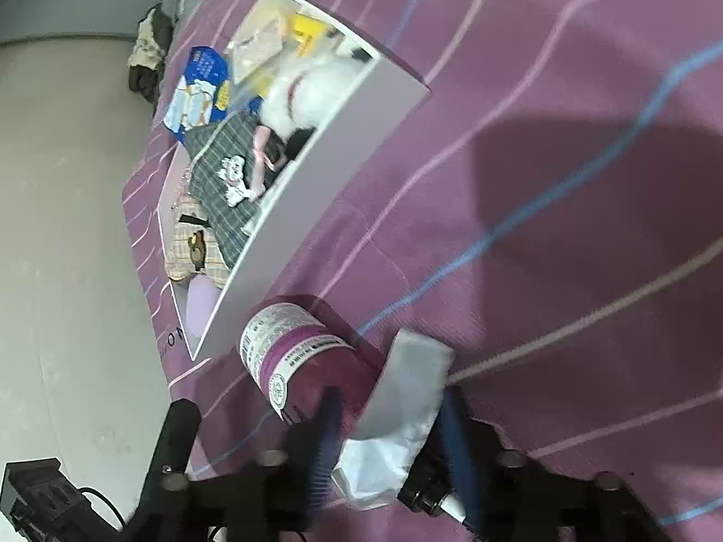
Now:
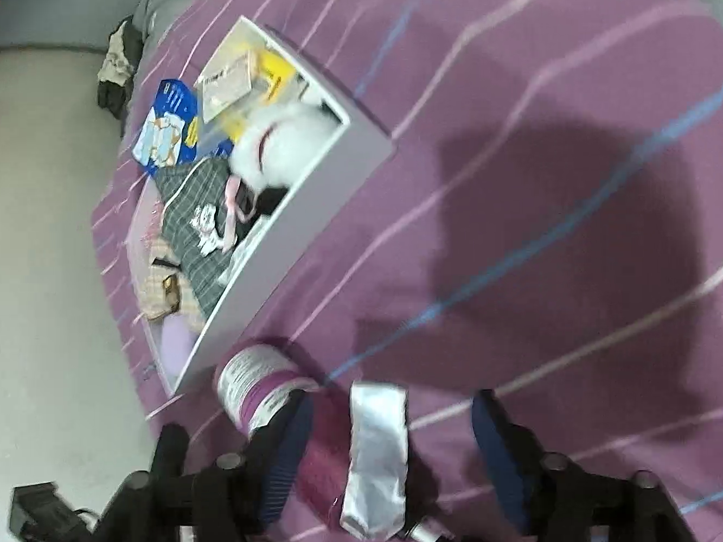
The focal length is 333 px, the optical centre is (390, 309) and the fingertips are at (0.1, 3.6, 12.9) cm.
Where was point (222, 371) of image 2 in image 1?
[244, 329]
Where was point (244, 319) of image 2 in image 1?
[271, 275]
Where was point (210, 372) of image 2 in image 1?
[235, 335]
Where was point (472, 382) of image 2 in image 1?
[511, 331]
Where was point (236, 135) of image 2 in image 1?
[266, 90]
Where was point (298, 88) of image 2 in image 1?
[329, 43]
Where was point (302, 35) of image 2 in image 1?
[332, 1]
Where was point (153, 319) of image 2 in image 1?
[178, 281]
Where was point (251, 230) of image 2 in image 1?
[278, 176]
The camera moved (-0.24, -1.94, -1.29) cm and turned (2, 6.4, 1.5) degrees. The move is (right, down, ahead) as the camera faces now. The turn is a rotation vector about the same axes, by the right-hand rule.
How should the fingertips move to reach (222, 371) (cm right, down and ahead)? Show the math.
Match in image 1: (244, 329)
Lens distortion: too large to triangulate
Estimated depth ~ 19.0 cm
Right of the camera ~ -10.7 cm
Down from the camera ~ 4.0 cm
From the fingertips = (right, down, depth) - fingertips = (-10.7, 4.0, 19.0) - (0.1, 3.6, 12.9) = (-10.8, 0.4, 6.1) cm
If I closed now, would that point be between the fingertips? no
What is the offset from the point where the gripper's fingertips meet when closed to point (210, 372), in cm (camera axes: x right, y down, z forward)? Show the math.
Match in image 1: (235, 335)
Lens distortion: too large to triangulate
Estimated depth ~ 24.7 cm
Right of the camera ~ -15.1 cm
Down from the camera ~ 5.3 cm
From the fingertips = (right, down, depth) - fingertips = (-15.1, 5.3, 24.7) - (0.1, 3.6, 12.9) = (-15.2, 1.7, 11.8) cm
If I closed now, would that point be between the fingertips? no
